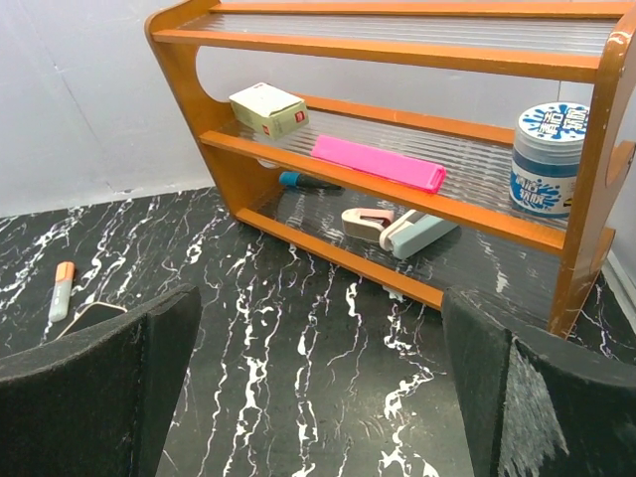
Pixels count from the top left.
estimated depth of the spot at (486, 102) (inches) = 26.4
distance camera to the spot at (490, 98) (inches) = 26.2
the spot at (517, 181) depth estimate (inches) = 13.3
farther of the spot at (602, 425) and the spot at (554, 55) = spot at (554, 55)
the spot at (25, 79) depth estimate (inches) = 28.6
